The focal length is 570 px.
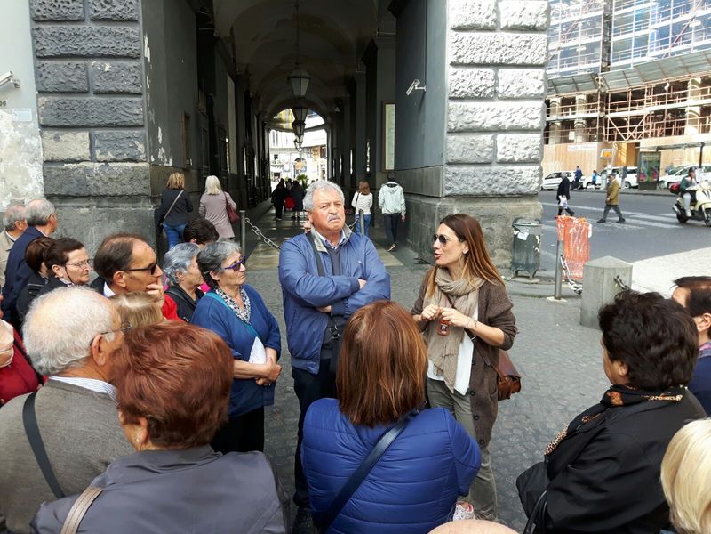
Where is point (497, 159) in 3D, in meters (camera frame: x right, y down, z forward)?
(2.09, -1.58, 8.44)

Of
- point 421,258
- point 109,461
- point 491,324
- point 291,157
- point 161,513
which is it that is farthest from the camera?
point 291,157

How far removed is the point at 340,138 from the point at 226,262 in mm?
26554

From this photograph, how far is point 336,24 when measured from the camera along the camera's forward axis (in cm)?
1853

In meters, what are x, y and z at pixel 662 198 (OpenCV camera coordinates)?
(16.01, -3.54, 29.86)

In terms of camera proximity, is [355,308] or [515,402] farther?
[515,402]

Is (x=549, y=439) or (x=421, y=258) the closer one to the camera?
(x=549, y=439)

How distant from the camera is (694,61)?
40750mm

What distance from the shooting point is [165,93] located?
871cm

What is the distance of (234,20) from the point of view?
1614cm

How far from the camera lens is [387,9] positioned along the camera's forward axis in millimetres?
12398

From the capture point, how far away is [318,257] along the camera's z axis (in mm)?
3096

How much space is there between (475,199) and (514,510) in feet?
19.8

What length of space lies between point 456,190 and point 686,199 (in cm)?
1130

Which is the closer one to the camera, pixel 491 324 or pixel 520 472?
pixel 491 324

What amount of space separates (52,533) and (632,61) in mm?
53724

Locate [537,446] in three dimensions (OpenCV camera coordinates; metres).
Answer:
(1.18, 1.16, 3.72)

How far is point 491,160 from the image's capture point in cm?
845

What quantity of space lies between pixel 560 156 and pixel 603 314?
54844mm

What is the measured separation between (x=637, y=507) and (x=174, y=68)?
986 cm

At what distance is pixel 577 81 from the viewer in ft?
164

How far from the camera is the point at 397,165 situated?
484 inches

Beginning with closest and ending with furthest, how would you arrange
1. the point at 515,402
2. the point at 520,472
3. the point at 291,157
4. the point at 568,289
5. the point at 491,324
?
1. the point at 491,324
2. the point at 520,472
3. the point at 515,402
4. the point at 568,289
5. the point at 291,157
